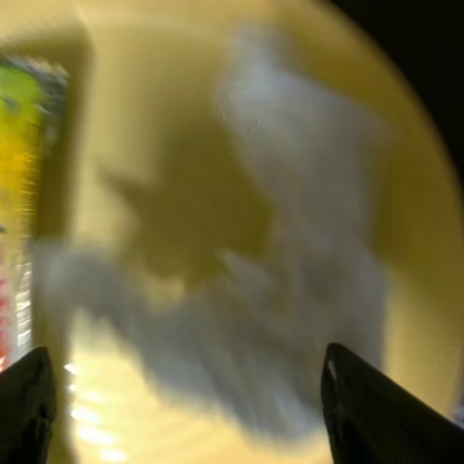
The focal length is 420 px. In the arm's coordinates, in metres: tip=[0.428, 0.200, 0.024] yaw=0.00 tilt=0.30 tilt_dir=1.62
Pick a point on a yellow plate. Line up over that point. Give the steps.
Yellow plate: at (148, 192)
Where the gripper would land: (182, 327)
Error right in the image ≈ -0.010 m
Error up in the image ≈ 0.041 m
Image right, in the arm's axes = (cos(yaw), sin(yaw)) = (cos(0.00), sin(0.00)) = (1.000, 0.000)
Image up, in the arm's axes = (-sin(yaw), cos(yaw)) = (0.000, 1.000)
Move = error right * image right + error up * image up = -0.010 * (1.000, 0.000) + 0.041 * (0.000, 1.000) = (-0.010, 0.041) m
Goal = tip + move = (0.428, 0.200) + (-0.010, 0.041) = (0.418, 0.241) m
Length of the move = sqrt((-0.010)^2 + 0.041^2) = 0.042 m
Lined up before the move (within 0.02 m)? 0.042 >= 0.02, so no
